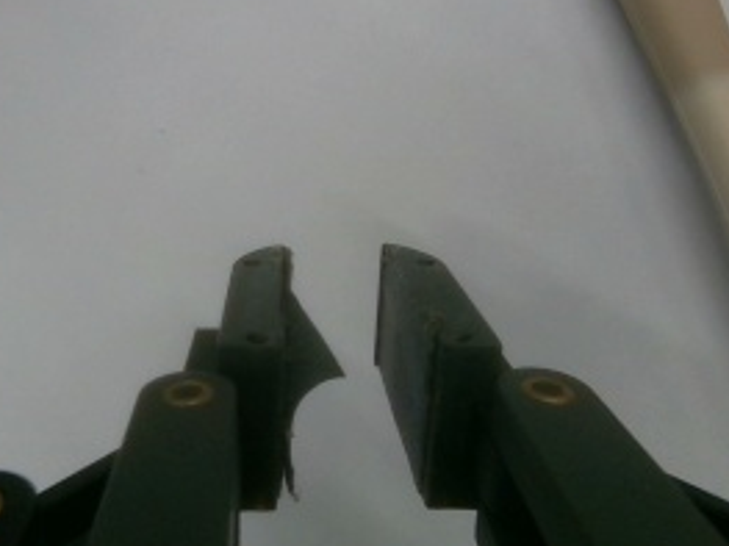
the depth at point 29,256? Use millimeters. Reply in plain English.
I'd say 159 mm.

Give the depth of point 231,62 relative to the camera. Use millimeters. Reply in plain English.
About 175 mm.

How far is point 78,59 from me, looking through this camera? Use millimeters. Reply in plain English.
About 175 mm.

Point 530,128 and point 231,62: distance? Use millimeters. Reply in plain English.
Best guess: 88 mm.

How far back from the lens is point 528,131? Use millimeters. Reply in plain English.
The depth is 172 mm.

